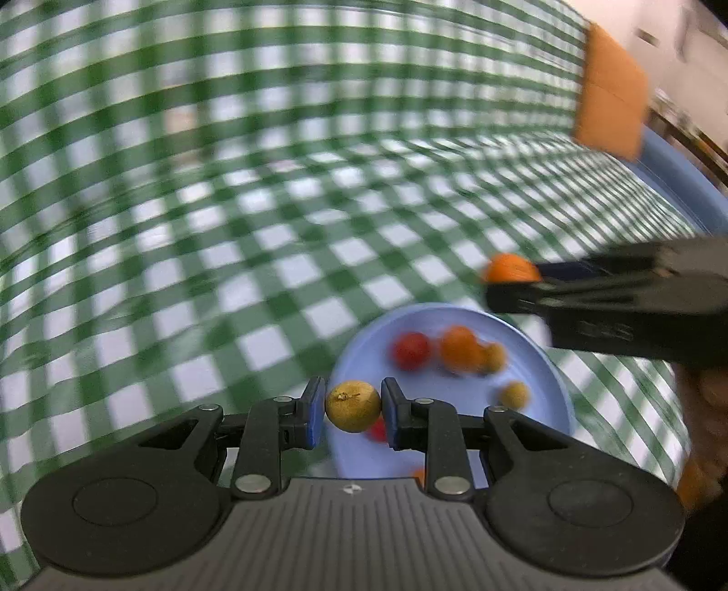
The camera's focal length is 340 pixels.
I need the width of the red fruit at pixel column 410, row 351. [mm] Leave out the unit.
35

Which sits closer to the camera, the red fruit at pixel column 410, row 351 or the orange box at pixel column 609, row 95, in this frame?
red fruit

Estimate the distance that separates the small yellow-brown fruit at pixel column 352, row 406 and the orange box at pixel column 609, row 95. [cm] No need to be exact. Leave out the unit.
120

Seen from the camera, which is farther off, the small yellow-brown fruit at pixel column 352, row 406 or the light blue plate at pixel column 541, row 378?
light blue plate

